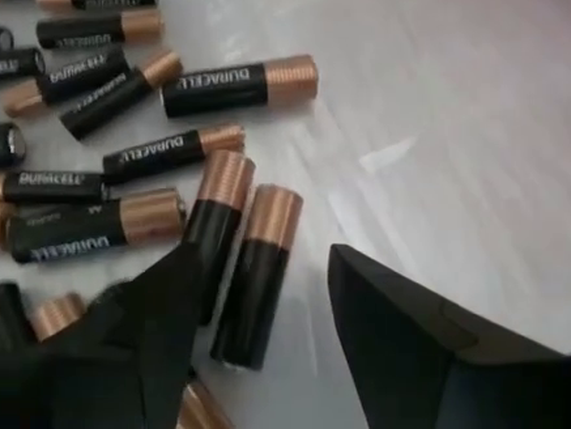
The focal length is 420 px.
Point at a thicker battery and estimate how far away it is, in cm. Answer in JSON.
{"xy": [255, 279], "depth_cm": 11.0}
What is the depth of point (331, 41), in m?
0.15
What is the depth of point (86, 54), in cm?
14.9
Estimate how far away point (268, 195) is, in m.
0.12
